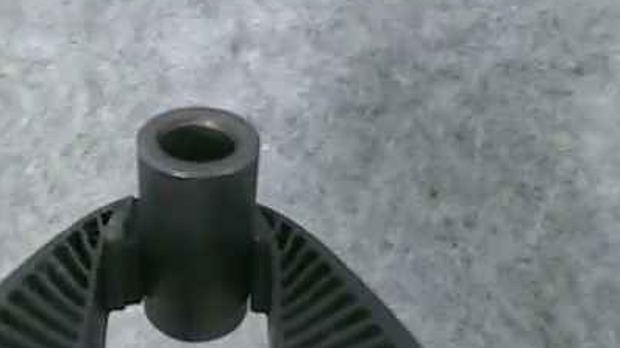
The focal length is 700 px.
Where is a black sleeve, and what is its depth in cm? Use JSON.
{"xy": [195, 177], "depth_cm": 10.6}
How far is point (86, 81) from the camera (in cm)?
25.6
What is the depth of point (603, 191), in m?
0.201
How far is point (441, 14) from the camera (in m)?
0.231
